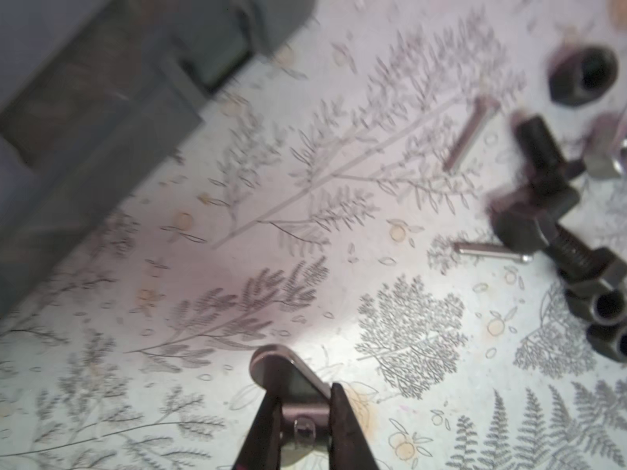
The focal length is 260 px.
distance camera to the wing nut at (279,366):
8.3 cm.
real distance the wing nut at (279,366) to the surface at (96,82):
13.8 cm.
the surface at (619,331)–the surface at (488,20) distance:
15.0 cm.
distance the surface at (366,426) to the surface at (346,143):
13.6 cm.
